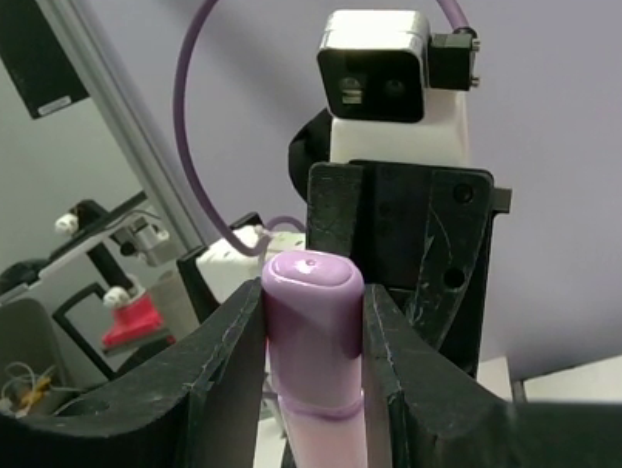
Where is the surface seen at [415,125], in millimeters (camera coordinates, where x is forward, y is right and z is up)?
(255, 45, 46)

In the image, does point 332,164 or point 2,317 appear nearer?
point 332,164

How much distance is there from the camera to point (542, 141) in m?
0.655

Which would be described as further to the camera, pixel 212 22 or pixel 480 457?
pixel 212 22

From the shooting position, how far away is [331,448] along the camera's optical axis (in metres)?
0.163

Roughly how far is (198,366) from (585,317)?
0.734 metres

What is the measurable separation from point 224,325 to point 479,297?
5.98 inches

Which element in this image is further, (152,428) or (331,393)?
(331,393)

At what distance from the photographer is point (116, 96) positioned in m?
0.706

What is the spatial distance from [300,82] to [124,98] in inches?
8.36

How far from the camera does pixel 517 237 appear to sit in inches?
27.96

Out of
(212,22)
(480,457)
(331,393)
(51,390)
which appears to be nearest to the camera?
(480,457)

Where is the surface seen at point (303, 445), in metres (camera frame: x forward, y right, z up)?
(0.165, -0.002, -0.057)

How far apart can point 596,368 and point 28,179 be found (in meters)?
2.269

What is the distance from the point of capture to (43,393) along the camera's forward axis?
2506 mm

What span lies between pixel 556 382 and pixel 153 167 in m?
0.544

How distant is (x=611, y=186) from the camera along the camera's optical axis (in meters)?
0.660

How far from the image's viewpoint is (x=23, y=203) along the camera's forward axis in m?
2.459

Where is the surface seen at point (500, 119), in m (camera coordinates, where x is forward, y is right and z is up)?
(0.653, 0.209, 0.126)

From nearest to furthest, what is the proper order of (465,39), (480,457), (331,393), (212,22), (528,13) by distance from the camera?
(480,457)
(331,393)
(465,39)
(528,13)
(212,22)

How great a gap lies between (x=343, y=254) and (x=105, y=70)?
55.7 centimetres

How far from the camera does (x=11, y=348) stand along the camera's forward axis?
2.579m

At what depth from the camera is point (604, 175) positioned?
65.7 cm
